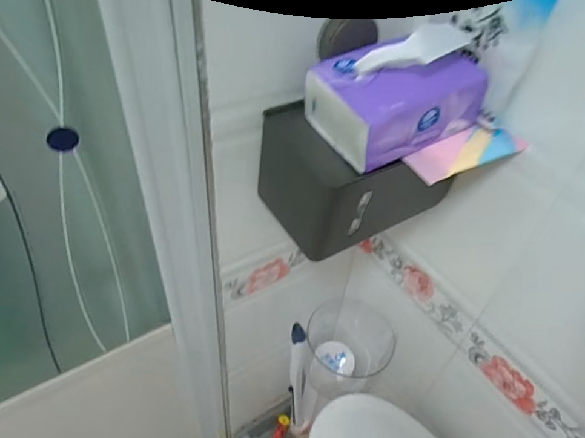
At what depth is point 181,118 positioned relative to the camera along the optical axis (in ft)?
1.29

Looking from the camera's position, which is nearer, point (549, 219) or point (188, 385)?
point (549, 219)

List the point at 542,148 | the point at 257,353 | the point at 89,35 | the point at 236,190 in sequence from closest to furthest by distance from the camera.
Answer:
the point at 89,35 → the point at 542,148 → the point at 236,190 → the point at 257,353

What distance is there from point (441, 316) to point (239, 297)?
285 mm

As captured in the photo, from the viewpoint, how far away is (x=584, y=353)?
434mm

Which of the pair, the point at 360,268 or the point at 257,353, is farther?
the point at 257,353

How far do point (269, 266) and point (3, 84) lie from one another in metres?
0.39

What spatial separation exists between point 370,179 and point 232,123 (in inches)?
5.82

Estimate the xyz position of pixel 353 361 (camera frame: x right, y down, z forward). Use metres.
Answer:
(0.117, 0.273, 0.830)

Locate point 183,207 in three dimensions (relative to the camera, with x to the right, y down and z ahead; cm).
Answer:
(-11.5, -1.3, 46.1)

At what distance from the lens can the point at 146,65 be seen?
34.5 centimetres

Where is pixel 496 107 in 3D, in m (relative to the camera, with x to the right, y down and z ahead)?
(0.187, -0.102, 0.399)

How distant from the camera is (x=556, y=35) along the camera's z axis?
0.36m

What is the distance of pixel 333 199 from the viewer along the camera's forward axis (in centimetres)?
39.3

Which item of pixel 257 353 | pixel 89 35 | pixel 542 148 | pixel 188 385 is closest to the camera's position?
pixel 89 35

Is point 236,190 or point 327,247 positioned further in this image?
point 236,190

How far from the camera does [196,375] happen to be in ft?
2.34

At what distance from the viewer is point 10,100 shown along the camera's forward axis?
322 mm

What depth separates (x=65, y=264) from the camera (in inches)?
17.49

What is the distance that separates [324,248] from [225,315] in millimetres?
272

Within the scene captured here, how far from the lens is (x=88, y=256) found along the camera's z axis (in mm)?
459

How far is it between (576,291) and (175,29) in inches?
17.03

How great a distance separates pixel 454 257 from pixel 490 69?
0.24m
